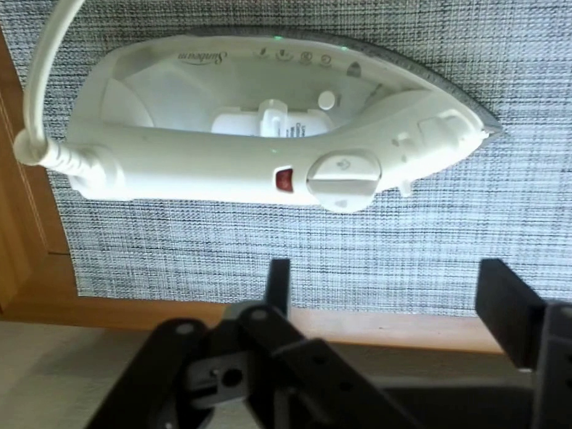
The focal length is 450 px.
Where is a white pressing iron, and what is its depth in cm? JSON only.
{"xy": [214, 163], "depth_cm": 20.9}
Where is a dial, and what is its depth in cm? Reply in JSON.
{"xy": [343, 182], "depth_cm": 20.3}
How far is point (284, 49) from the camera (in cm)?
25.8
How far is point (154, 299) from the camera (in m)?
0.411
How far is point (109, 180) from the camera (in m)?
0.211
